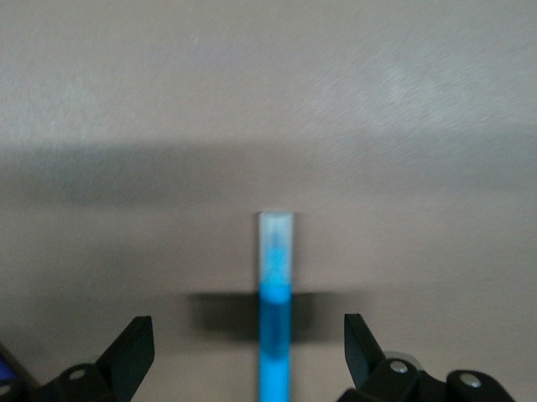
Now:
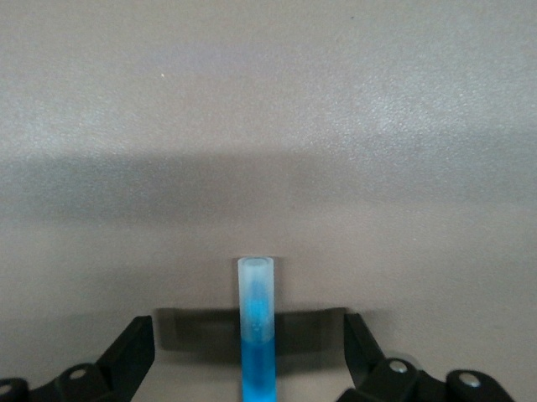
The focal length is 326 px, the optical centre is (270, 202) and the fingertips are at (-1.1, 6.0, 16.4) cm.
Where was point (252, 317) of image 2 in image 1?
[271, 267]
